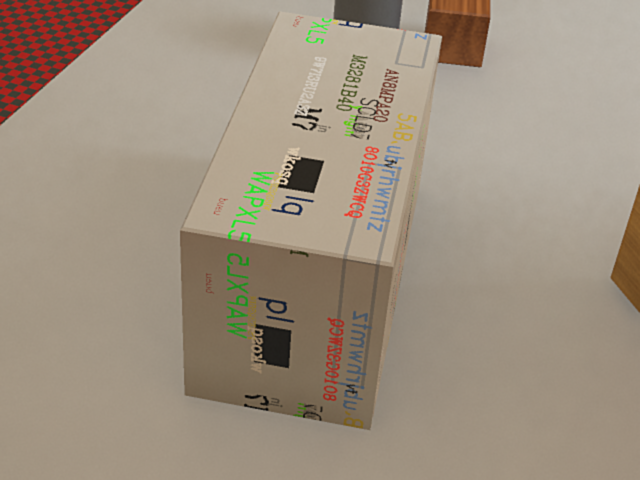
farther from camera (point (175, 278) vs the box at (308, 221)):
point (175, 278)
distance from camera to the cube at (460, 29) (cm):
51.2
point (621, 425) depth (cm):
36.1
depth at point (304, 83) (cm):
37.3
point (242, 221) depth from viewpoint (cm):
31.6
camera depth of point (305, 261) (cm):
31.2
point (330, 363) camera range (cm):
33.6
